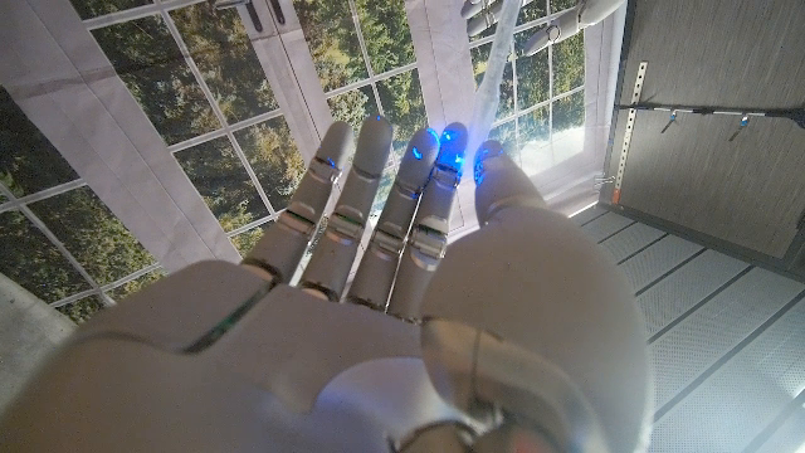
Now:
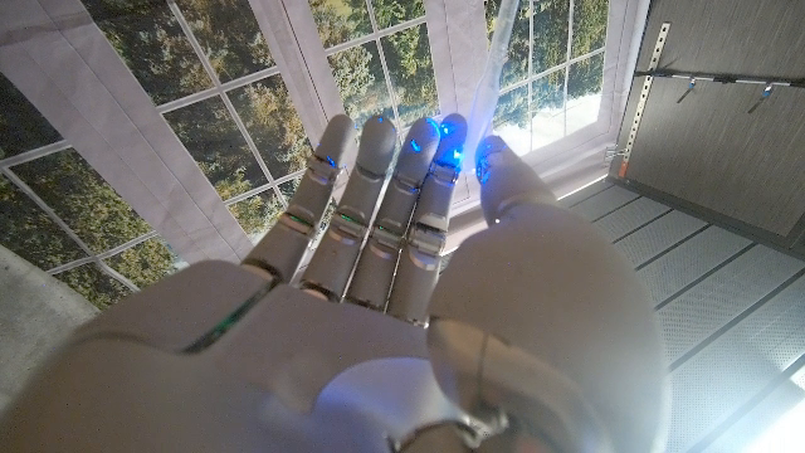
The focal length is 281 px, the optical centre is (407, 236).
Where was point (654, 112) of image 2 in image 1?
[641, 142]
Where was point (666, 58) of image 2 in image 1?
[646, 93]
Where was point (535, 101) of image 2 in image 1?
[522, 134]
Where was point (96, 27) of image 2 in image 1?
[119, 78]
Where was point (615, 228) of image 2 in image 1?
[612, 253]
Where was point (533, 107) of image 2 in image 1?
[521, 140]
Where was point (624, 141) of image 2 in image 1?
[614, 169]
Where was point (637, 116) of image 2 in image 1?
[624, 145]
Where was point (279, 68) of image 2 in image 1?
[282, 110]
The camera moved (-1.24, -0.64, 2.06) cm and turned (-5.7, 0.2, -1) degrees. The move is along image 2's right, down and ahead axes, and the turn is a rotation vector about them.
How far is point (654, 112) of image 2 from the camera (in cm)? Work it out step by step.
In image 1: (641, 142)
Lens distortion: small, but non-square pixels can throw off triangulation
Depth by eye ≈ 178.4 cm
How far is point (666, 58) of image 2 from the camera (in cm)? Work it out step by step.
In image 1: (646, 93)
Lens distortion: small, but non-square pixels can throw off triangulation
Depth by eye ≈ 163.5 cm
